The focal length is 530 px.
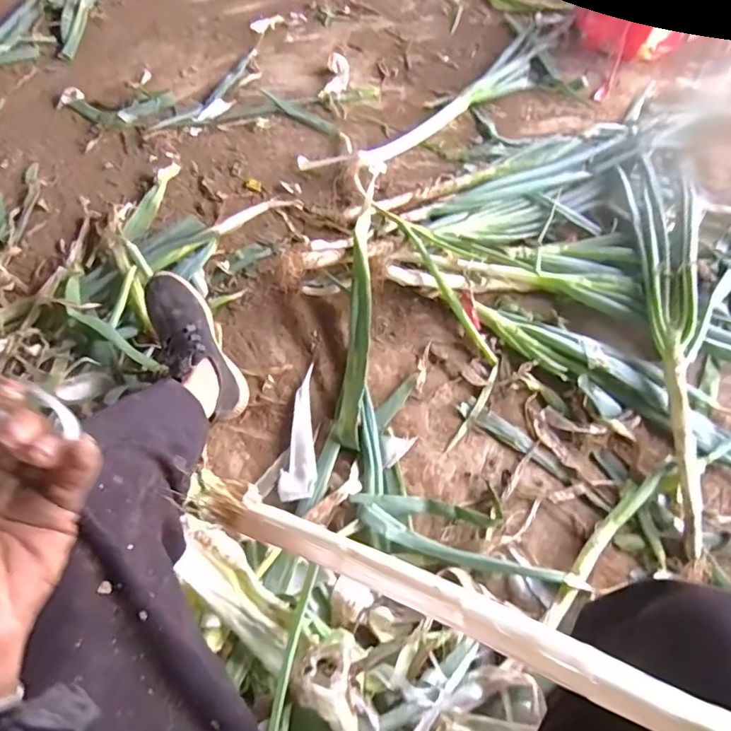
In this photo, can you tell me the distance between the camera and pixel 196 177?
3.853 ft

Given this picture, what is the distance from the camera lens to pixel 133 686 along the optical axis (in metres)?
0.37

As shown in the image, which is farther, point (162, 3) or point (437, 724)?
point (162, 3)

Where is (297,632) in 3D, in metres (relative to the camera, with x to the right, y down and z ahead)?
(-0.080, 0.316, 0.629)

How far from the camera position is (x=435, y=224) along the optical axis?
1083 millimetres

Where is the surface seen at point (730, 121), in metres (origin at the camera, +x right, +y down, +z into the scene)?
(0.939, -0.628, 1.367)

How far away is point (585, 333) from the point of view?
0.99m

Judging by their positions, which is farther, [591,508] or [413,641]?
[591,508]

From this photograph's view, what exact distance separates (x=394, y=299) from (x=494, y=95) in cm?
73.0

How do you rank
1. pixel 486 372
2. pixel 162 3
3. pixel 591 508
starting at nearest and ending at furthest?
pixel 591 508 → pixel 486 372 → pixel 162 3

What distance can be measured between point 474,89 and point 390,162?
35.4cm

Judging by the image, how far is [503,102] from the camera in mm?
1381

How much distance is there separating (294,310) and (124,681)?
70.5 cm

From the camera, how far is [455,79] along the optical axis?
1.44 meters

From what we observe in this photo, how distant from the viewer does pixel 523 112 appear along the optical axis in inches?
54.13

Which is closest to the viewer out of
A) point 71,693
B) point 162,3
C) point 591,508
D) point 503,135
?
point 71,693

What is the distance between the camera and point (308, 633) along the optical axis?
0.64 m

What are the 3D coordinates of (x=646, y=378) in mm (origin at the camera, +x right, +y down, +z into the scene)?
(478, 22, 903)

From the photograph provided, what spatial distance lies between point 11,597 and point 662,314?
991mm

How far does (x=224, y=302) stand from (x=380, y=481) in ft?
1.47

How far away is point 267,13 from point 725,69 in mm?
1337

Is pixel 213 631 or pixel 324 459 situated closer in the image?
pixel 213 631

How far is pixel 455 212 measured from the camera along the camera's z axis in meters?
1.11
